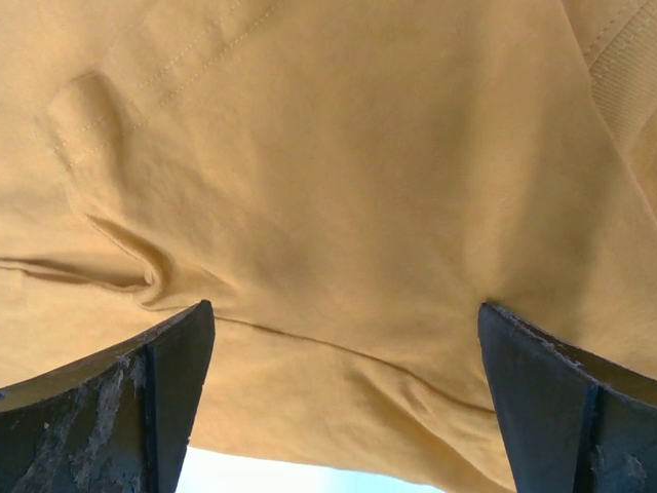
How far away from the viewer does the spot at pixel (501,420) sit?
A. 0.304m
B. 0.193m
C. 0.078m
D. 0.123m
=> D. 0.123m
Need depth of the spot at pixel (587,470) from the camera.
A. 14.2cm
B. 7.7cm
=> B. 7.7cm
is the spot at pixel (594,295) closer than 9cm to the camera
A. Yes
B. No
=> B. No
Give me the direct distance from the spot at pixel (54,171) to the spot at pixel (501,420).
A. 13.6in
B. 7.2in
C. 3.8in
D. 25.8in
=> B. 7.2in
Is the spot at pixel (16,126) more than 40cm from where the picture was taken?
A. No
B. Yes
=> A. No
